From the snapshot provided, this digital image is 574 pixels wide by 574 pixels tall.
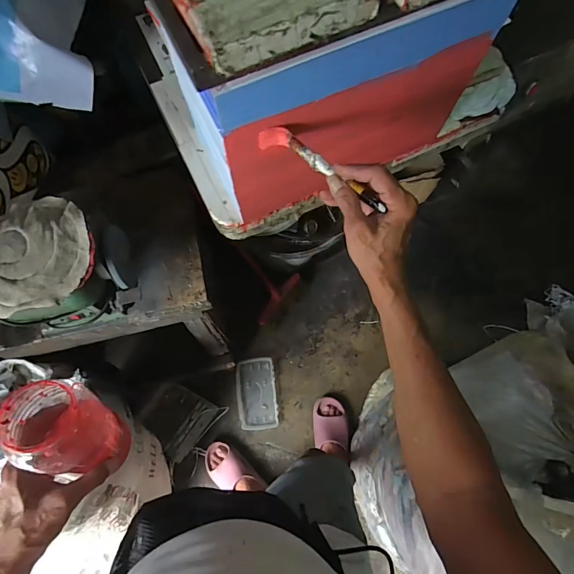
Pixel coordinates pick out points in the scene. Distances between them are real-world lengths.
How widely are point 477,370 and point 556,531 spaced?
332 mm

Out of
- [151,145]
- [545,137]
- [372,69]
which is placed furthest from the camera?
[545,137]

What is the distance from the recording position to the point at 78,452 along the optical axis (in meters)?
0.364

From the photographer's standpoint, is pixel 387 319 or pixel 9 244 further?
pixel 9 244

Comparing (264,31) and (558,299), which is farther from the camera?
(558,299)

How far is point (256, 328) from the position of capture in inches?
55.06

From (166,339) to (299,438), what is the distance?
0.598m

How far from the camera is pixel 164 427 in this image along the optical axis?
1.321 meters

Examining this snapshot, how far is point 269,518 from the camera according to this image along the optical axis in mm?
479

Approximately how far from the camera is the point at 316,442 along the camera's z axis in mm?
1302

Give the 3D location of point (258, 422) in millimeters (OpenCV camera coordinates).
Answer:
(-104, 494, 1356)

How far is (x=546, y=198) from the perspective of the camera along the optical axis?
141.8 cm

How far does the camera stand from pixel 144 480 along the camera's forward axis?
41.73 inches

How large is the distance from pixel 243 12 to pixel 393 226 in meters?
0.223

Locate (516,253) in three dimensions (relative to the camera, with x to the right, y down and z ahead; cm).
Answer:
(89.7, -13.0, 145.3)

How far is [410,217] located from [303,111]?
167 mm

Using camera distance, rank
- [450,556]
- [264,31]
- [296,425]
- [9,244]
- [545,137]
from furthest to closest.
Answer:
[545,137], [296,425], [9,244], [450,556], [264,31]

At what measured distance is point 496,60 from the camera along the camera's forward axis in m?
0.655

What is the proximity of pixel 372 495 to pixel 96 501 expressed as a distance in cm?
70.3

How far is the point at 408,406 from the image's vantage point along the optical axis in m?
0.380

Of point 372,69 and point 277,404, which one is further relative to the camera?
point 277,404

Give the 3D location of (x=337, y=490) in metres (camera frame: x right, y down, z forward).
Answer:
(0.078, 0.317, 0.578)

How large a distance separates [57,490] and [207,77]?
0.424 meters
